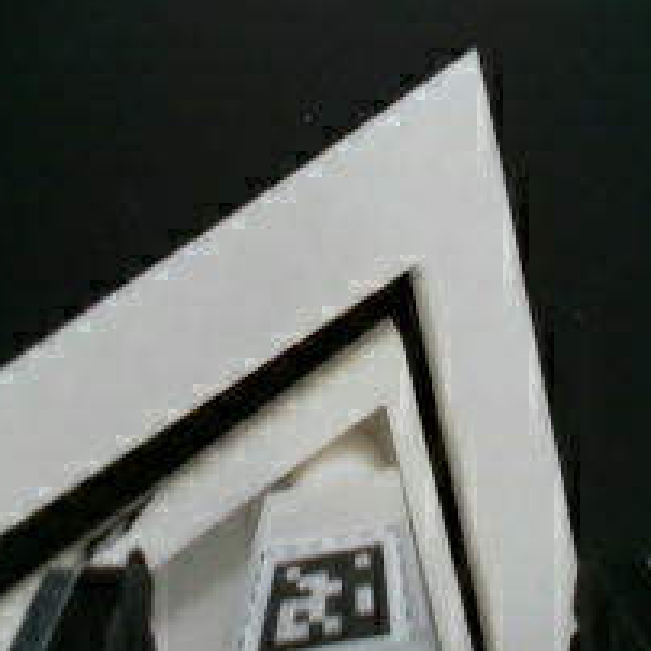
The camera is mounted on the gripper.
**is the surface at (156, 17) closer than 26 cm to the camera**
yes

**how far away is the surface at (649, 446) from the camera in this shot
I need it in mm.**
139 mm

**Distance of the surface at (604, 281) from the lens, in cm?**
13.7 cm

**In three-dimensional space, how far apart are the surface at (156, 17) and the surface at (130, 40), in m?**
0.008 m

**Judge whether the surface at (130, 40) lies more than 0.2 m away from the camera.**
no

